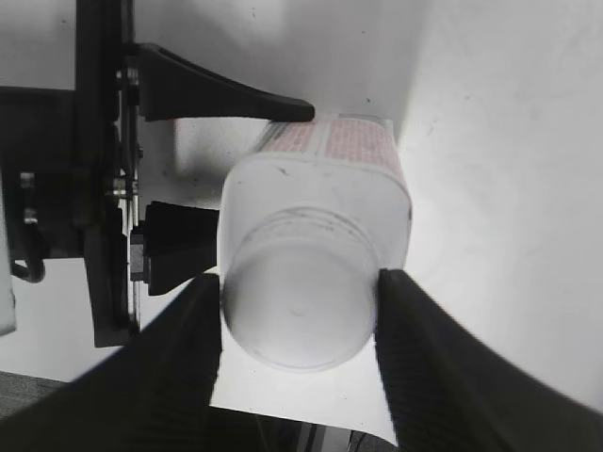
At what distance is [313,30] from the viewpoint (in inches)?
8.06

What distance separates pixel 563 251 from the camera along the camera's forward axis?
227 mm

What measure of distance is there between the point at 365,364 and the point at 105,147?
0.621 ft

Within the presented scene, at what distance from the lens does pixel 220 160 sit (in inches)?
9.24

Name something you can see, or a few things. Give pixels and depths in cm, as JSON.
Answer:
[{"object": "cap", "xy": [297, 315], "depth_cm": 11.3}]

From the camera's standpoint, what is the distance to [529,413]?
6.3 cm

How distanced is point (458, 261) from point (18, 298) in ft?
0.869

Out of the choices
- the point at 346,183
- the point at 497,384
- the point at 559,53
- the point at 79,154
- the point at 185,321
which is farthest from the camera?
the point at 559,53

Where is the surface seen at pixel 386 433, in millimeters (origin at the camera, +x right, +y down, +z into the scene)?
(52, 141, 293)

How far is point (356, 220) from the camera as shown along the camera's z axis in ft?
0.400

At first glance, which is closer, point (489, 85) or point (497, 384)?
point (497, 384)

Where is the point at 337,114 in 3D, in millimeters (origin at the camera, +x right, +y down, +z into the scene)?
(16, -45, 218)

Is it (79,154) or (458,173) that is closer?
(79,154)

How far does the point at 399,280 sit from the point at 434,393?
3.5 centimetres

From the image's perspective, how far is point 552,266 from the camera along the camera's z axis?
0.231 meters

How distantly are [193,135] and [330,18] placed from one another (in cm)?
8.6

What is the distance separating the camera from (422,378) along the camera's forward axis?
0.277 ft

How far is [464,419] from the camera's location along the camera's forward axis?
6.4cm
